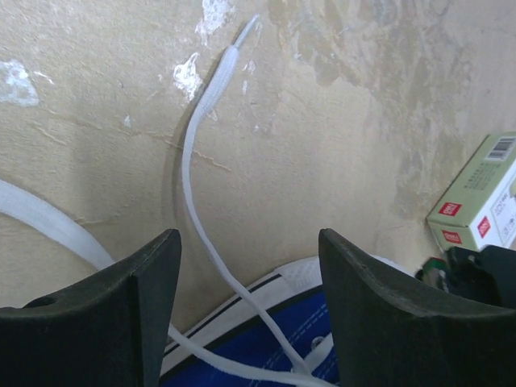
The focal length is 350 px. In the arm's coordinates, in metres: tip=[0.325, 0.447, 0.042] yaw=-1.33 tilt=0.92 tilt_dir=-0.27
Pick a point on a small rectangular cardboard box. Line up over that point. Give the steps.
Small rectangular cardboard box: at (492, 190)
Going straight down, the gripper lands at: (215, 223)
Gap right in the picture ~ 0.208 m
Gap up in the picture ~ 0.009 m
Picture right, in the arm's axes = (cos(yaw), sin(yaw)) = (cos(-1.33), sin(-1.33)) = (0.238, -0.971)
Picture up, in the arm's axes = (-sin(yaw), cos(yaw)) = (0.971, 0.238)
Move = gap right * picture right + gap up * picture up = 0.208 * (0.238, -0.971) + 0.009 * (0.971, 0.238) = (0.058, -0.200) m
New position = tip + move = (0.325, 0.447) + (0.058, -0.200) = (0.383, 0.247) m
Distance to move = sqrt(0.058**2 + (-0.200)**2) = 0.208 m
Lined up before the move (within 0.02 m)? 0.208 >= 0.02, so no
